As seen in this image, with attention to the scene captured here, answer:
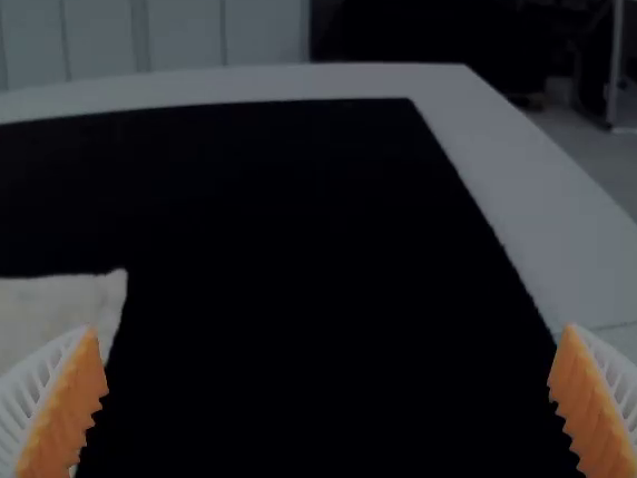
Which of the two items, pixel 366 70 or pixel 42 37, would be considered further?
pixel 42 37

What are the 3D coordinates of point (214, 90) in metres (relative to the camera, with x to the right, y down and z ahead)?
(-0.167, -0.238, 0.955)

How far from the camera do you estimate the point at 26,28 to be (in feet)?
10.638

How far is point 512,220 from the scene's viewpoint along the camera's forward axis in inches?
23.21

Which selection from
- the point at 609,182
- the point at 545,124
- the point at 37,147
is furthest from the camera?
the point at 545,124

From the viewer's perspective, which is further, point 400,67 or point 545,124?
point 545,124

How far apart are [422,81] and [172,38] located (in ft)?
9.058

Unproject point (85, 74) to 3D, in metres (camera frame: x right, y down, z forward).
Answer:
(-1.452, -1.029, 3.460)

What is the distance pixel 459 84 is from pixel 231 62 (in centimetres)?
273.3

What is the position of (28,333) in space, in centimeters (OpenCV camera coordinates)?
(-21.5, 7.0, 40.5)

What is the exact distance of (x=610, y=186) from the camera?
2.487 meters

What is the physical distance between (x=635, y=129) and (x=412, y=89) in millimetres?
2813

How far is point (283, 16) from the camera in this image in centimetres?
340.0

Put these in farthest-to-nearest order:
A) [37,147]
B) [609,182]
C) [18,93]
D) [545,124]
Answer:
[545,124] > [609,182] > [18,93] > [37,147]

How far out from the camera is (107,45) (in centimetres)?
337.6

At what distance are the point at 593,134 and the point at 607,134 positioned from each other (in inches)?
4.46

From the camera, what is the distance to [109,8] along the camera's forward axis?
3250 millimetres

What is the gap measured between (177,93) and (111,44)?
280.0 cm

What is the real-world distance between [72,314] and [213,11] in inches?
127.92

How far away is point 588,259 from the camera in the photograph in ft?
1.723

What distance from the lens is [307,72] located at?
1056 millimetres

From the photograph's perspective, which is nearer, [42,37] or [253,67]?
[253,67]

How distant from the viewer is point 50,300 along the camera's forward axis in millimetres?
442
